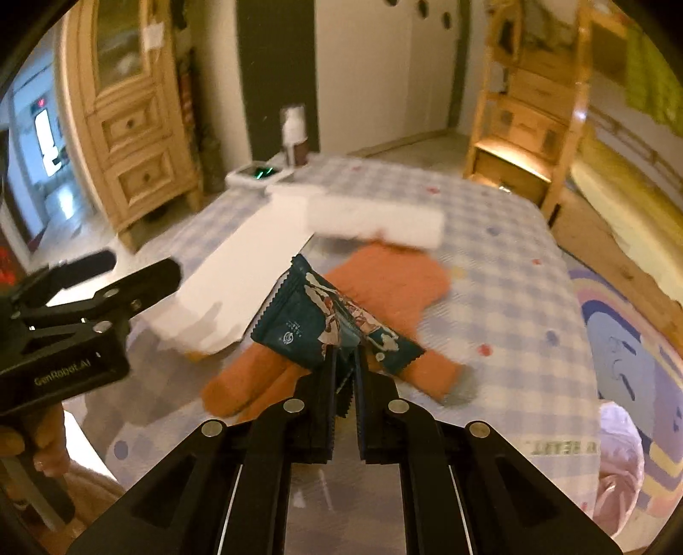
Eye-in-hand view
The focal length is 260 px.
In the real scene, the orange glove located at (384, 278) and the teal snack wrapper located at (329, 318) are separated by 0.057 m, point to point.
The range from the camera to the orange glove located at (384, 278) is 0.171 m.
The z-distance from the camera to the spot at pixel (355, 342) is 0.120 m.
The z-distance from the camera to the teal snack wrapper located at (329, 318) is 0.131 m.
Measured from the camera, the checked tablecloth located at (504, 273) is 0.209 m away.
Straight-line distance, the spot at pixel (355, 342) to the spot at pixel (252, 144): 1.074 m.
